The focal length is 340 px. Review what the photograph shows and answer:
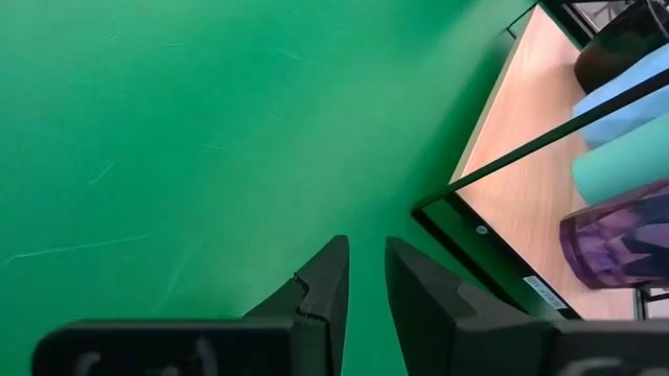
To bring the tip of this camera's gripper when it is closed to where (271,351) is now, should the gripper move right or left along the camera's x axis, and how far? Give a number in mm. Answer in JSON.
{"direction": "left", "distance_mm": 17}

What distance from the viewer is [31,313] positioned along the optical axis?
0.431ft

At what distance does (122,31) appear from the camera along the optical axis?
0.598 feet

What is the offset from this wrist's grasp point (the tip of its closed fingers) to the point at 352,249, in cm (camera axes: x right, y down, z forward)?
(-0.1, 1.5, 9.0)

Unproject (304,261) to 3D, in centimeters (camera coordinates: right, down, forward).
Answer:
(-1.8, 3.8, 18.4)

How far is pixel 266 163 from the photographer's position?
193mm

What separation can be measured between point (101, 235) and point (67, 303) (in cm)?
3.0

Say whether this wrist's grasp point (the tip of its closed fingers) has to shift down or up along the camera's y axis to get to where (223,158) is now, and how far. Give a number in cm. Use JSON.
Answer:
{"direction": "up", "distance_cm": 3.7}

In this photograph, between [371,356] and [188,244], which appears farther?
[371,356]

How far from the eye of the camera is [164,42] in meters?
0.191

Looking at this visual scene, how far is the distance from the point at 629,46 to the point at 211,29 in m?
0.425

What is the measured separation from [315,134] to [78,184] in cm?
12.5

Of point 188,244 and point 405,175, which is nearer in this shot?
point 188,244

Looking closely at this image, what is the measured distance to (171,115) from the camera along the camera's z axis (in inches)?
7.07

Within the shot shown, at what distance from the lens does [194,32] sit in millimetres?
201

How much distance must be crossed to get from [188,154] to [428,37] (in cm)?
23.1

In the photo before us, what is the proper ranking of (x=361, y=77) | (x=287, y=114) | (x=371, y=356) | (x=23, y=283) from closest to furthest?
(x=23, y=283) < (x=371, y=356) < (x=287, y=114) < (x=361, y=77)

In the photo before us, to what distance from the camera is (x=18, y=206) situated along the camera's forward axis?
140mm

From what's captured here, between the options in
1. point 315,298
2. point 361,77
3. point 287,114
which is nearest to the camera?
point 315,298

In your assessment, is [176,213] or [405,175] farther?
[405,175]

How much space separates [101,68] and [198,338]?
19.1 cm

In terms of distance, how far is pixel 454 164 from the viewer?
26.1 cm

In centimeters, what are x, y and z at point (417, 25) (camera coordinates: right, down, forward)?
(7.1, -14.6, 29.7)

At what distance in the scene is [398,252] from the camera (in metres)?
0.090

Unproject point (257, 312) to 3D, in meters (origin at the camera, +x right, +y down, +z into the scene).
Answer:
(-0.014, 0.022, 0.061)

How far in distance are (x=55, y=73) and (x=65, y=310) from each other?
11.2 centimetres

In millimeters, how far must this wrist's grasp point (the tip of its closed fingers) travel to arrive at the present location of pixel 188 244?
97
